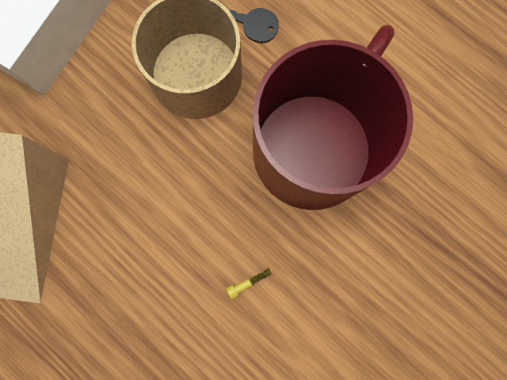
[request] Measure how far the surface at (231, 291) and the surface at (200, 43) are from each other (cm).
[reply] 18.3 centimeters.
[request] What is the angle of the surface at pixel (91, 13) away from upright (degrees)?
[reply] 0°.
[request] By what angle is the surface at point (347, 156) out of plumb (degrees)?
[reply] 90°.
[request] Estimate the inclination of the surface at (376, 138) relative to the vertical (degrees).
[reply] 0°.
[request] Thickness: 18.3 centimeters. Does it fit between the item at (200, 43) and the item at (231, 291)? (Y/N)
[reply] N.
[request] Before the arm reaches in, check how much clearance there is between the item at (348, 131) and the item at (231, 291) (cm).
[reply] 4.6 centimeters.
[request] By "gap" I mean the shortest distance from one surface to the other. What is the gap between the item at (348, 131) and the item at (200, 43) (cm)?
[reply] 2.6 centimeters.
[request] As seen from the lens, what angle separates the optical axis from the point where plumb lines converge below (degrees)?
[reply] 9°.
